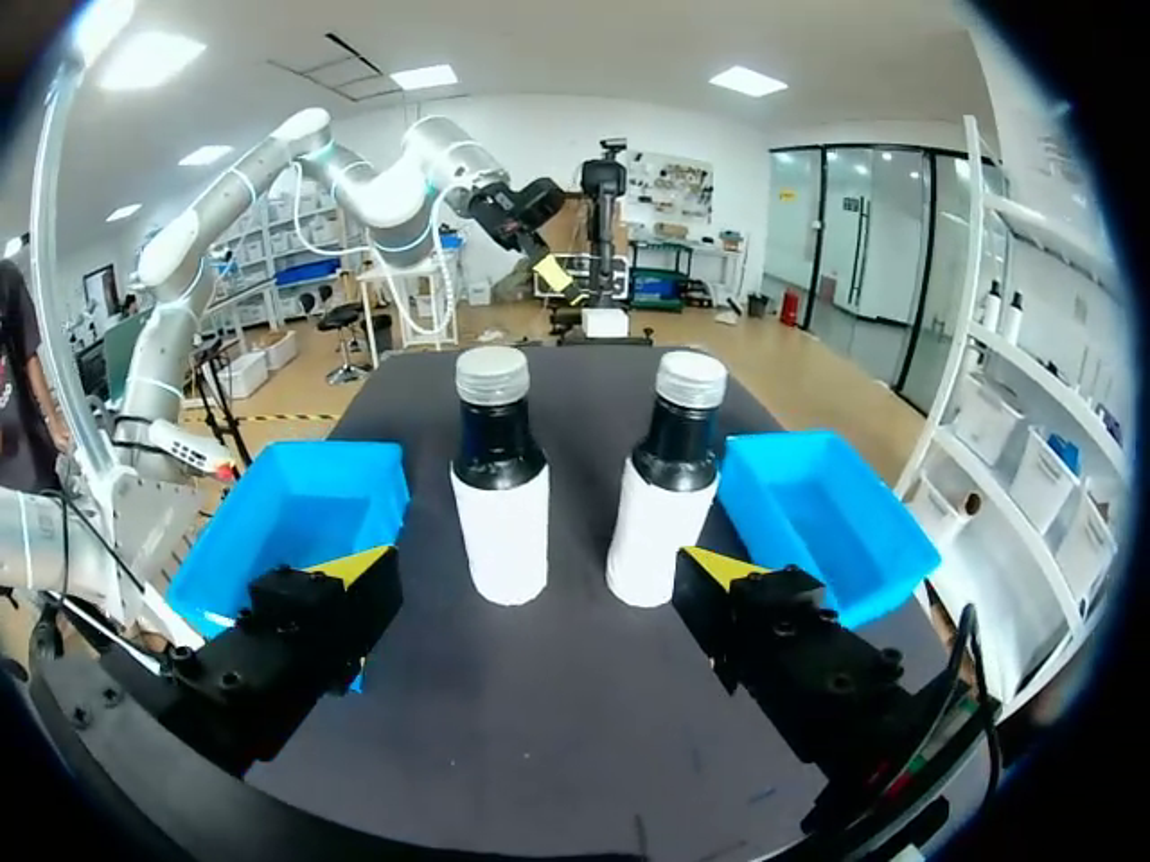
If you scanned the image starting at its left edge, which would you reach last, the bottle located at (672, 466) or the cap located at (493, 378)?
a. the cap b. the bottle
b. the bottle

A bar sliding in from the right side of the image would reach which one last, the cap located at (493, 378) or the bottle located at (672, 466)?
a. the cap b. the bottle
a. the cap

